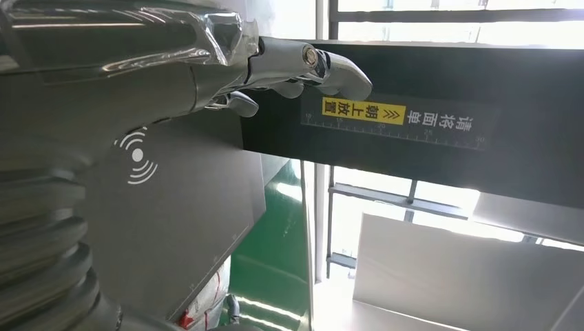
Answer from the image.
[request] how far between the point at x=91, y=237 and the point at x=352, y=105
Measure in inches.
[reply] Close to 9.9 in.
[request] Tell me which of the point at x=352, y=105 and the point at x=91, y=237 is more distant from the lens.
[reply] I'd go with the point at x=352, y=105.
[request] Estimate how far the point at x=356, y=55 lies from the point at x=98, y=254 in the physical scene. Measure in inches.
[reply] I'd say 10.7 in.
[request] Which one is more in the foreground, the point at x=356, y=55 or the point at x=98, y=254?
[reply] The point at x=98, y=254, I think.
